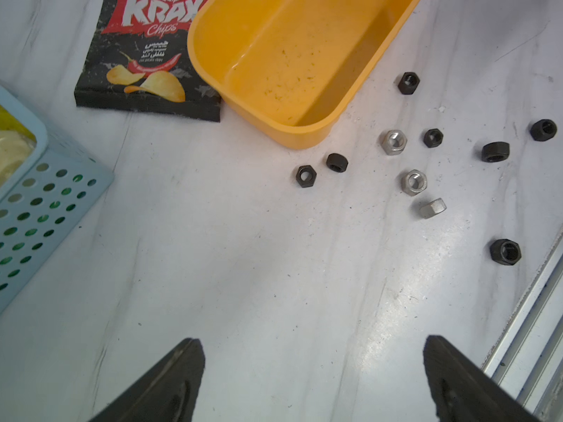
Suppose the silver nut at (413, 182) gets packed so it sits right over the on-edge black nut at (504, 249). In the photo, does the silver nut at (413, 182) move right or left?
right
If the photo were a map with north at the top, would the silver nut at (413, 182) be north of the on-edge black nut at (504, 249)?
yes
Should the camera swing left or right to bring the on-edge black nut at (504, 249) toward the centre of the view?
right
